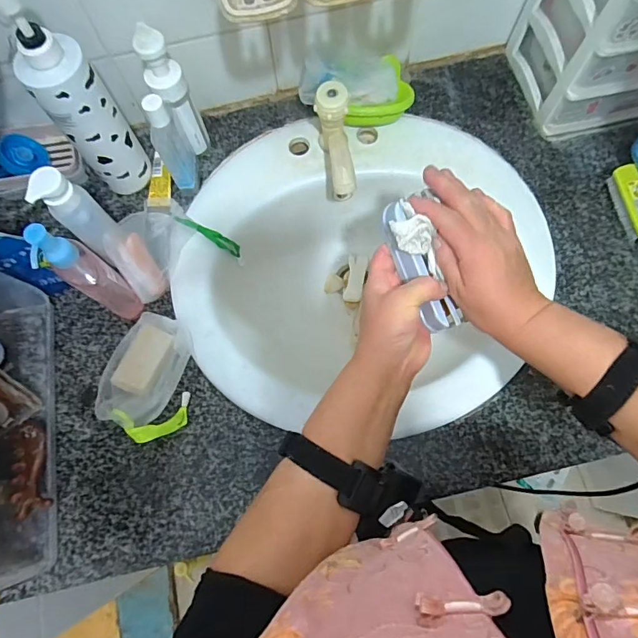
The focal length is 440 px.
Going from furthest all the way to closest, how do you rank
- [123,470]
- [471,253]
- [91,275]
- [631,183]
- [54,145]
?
1. [54,145]
2. [631,183]
3. [123,470]
4. [91,275]
5. [471,253]

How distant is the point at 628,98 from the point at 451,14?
28.2cm

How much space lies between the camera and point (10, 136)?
581 mm

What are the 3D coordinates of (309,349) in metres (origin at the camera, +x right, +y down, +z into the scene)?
(-0.015, 0.047, 0.680)

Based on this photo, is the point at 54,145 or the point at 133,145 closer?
the point at 133,145

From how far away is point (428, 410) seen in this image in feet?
1.756

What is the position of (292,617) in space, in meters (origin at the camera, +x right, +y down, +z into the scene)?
(-0.014, 0.152, 0.226)

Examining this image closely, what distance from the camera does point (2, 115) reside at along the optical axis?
0.581 meters

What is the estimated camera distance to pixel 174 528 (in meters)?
0.503

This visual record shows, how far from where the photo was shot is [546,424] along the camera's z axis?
526mm

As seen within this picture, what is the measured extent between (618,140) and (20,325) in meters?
0.856

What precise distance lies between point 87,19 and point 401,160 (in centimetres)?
41.0

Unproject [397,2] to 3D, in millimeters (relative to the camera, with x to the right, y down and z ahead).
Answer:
(102, -410, 574)

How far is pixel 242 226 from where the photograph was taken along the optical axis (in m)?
0.607

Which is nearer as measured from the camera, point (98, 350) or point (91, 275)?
point (91, 275)

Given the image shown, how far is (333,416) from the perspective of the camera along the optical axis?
1.153 feet

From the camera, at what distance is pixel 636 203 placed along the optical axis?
56.8 centimetres

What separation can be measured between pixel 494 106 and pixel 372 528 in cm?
60.5

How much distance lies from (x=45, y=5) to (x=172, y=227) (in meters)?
0.260

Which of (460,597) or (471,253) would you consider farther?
(471,253)

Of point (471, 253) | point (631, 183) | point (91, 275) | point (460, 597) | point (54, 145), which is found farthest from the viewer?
point (54, 145)

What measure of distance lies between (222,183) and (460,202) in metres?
0.362

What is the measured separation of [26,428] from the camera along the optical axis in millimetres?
508
